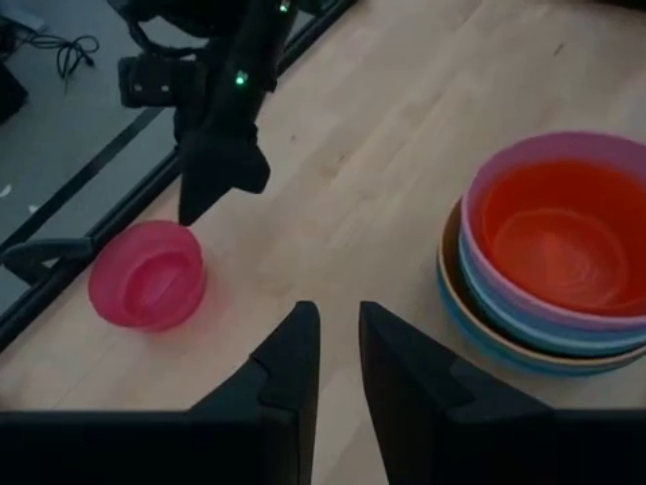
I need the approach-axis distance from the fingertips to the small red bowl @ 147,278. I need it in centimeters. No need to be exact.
Something like 34 cm.

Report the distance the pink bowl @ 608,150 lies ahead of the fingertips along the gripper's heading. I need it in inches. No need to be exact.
9 in in the pointing direction.

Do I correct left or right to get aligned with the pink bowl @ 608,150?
Right, no doubt.

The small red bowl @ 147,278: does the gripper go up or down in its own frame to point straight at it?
You'd move down.

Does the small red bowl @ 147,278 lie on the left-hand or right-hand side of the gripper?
My answer: left.

